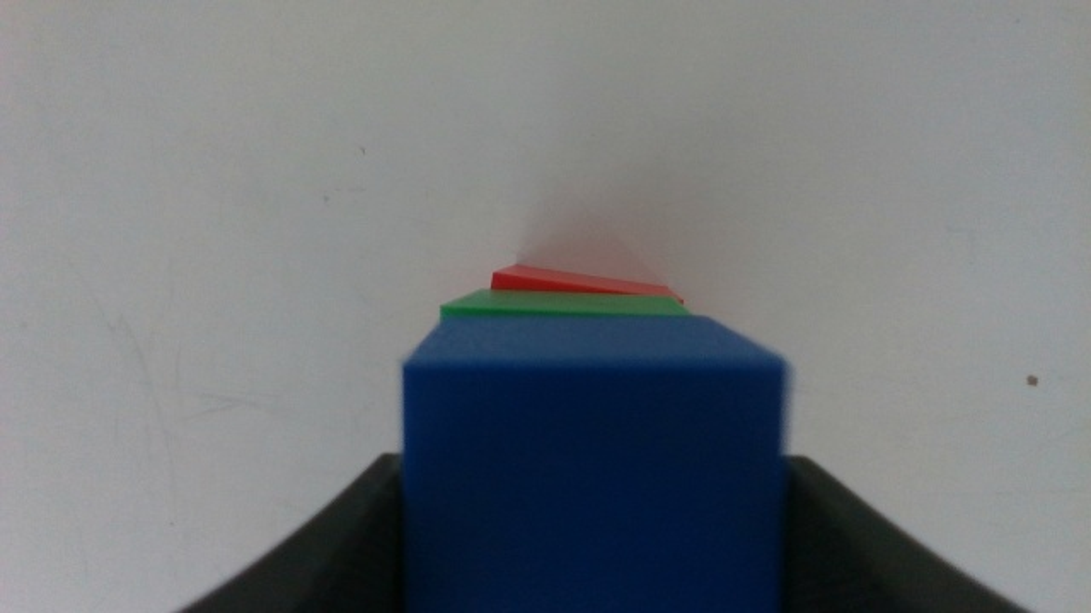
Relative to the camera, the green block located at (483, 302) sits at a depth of 20.3 centimeters.
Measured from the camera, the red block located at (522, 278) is 23.7 centimeters away.
